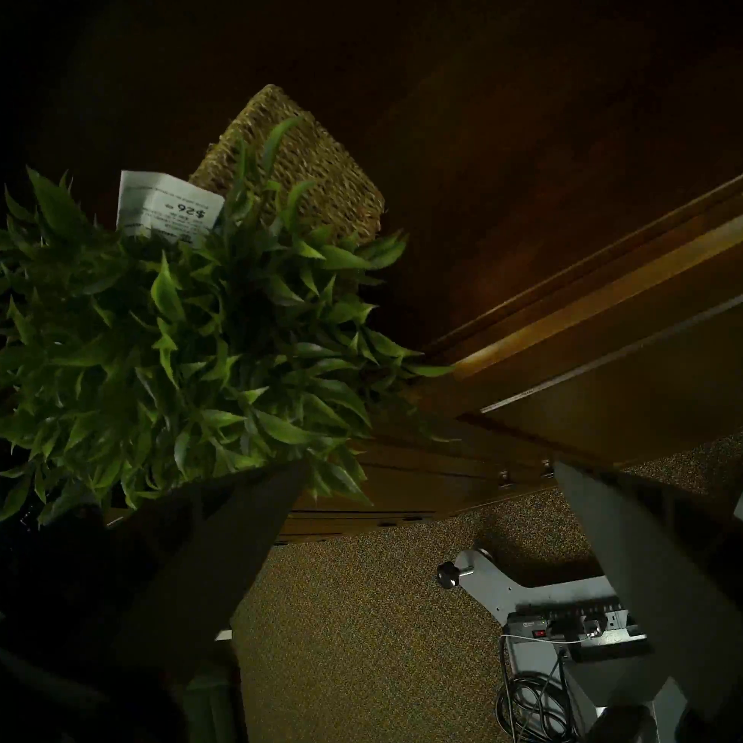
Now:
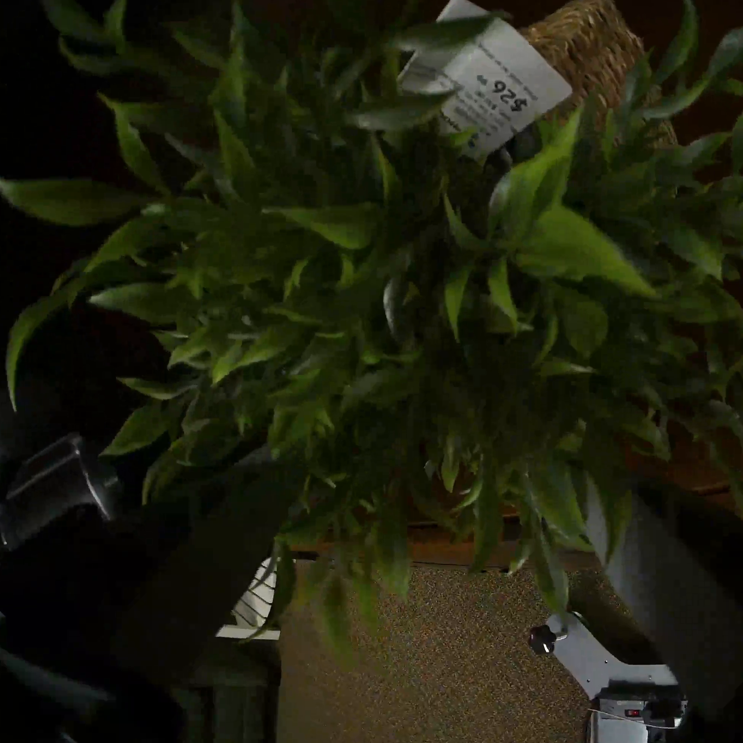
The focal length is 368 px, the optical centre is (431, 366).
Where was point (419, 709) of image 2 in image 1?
[365, 672]
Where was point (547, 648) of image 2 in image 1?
[455, 584]
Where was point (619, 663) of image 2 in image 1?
[521, 588]
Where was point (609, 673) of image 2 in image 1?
[514, 599]
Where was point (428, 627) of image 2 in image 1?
[362, 592]
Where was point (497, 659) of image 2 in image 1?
[424, 607]
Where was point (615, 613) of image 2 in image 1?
[516, 545]
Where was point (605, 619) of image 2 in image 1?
[508, 552]
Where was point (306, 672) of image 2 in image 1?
[262, 663]
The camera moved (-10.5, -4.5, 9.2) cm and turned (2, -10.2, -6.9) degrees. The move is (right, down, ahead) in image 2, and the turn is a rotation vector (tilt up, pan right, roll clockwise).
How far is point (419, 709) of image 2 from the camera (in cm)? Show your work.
In image 1: (365, 672)
Lens distortion: too large to triangulate
Depth by eye ≈ 96.4 cm
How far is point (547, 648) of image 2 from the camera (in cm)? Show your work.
In image 1: (455, 584)
Lens distortion: too large to triangulate
Depth by eye ≈ 65.7 cm
